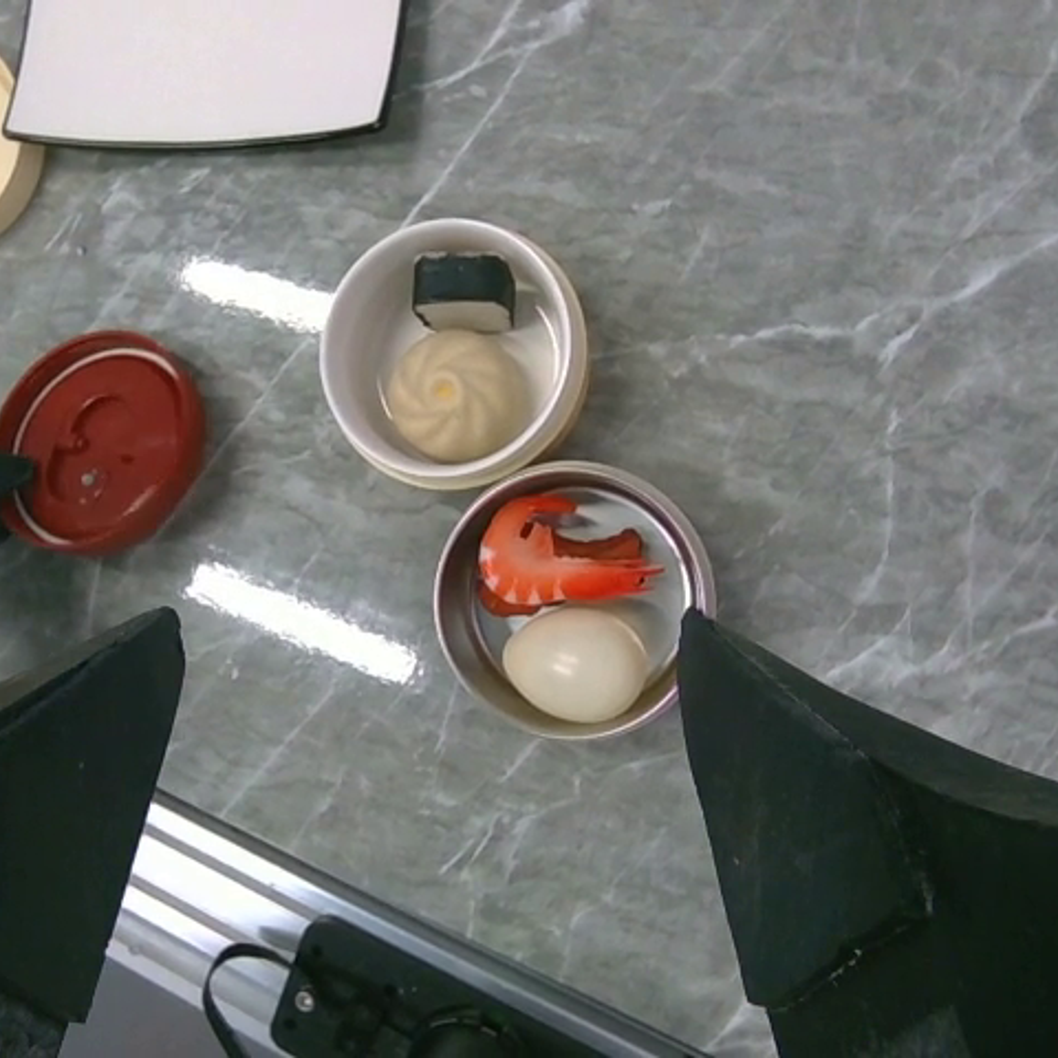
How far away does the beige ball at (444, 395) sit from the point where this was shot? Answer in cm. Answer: 37.1 centimeters
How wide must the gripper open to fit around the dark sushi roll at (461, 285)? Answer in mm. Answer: 43 millimeters
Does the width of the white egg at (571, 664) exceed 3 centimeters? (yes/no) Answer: yes
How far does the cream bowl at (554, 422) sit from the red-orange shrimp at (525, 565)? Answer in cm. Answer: 6.0 centimeters
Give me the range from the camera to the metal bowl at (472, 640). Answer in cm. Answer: 38.8 centimeters
